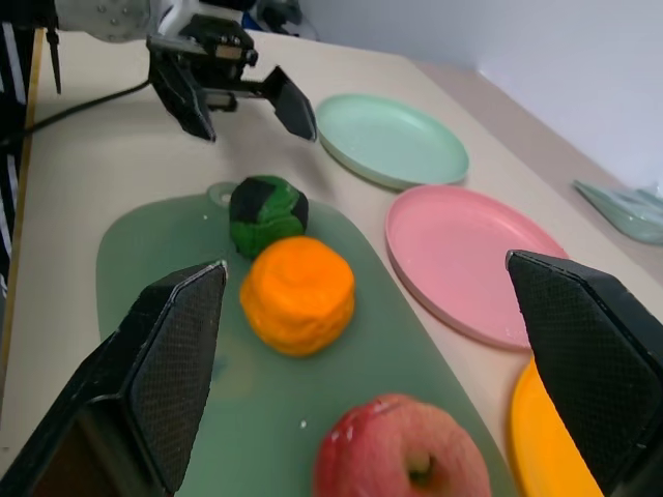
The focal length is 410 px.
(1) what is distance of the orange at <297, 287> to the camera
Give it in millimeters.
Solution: roughly 236 mm
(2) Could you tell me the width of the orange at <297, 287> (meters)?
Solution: roughly 0.067 m
